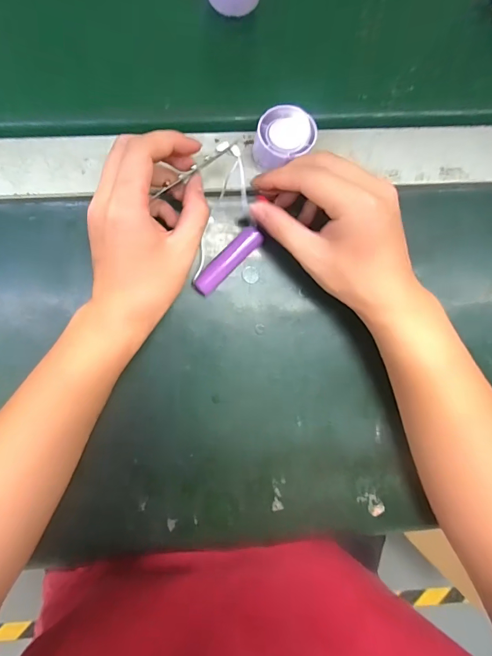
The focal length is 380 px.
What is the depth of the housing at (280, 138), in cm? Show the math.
Endpoints: (281, 105), (281, 166)
Actual size ~ 5.0 cm
Size in pixels = 166 - 105 = 61 px
Distance from the camera = focal length * actual size / size in pixels = 380 * 5.0 / 61 = 31.1 cm
